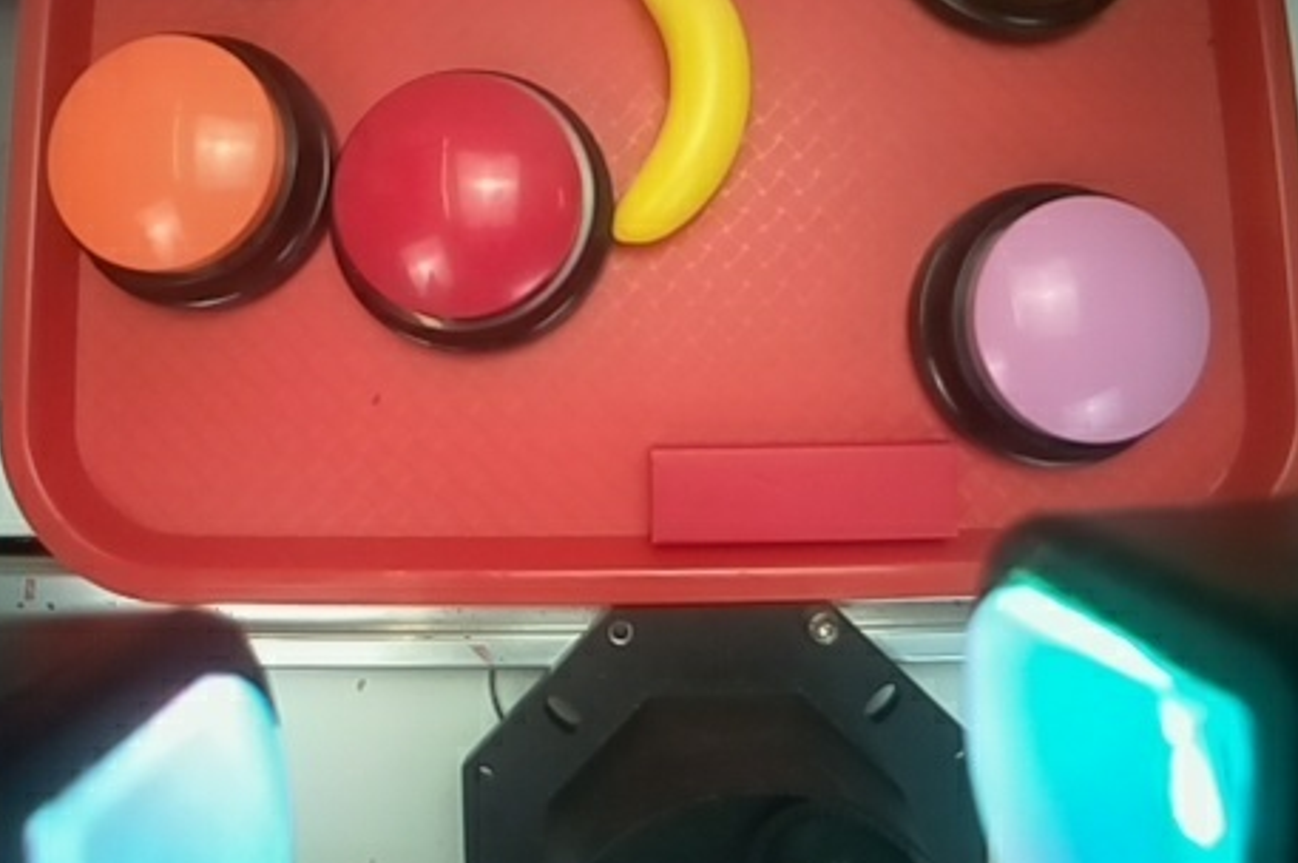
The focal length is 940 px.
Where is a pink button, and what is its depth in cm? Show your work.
Location: (1086, 299)
Opposite edges: (1089, 197), (1089, 444)
Apparent span = 444 - 197 = 247 px
True span: about 7.0 cm
Distance = focal length * true span / apparent span = 940 * 7.0 / 247 = 26.6 cm
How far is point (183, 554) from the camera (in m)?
0.278
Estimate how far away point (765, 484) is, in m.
0.279
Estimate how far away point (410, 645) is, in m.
0.285
